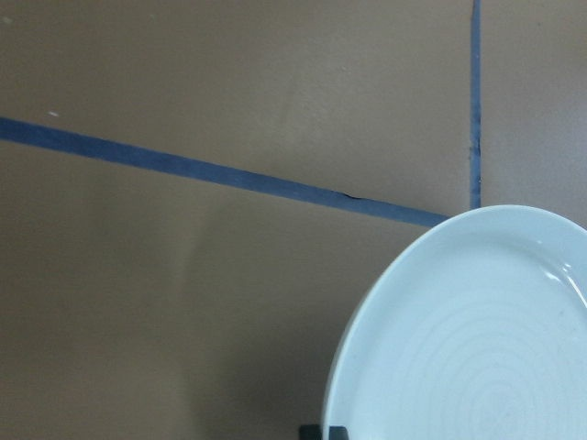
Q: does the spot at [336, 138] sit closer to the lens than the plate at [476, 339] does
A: No
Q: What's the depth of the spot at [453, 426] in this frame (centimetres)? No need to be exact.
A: Depth: 19 centimetres.
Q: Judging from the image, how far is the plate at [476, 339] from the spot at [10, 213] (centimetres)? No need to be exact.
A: roughly 21 centimetres
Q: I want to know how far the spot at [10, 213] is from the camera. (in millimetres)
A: Roughly 177 millimetres from the viewpoint.
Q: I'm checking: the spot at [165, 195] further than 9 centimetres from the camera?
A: Yes
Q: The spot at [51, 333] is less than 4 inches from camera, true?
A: No
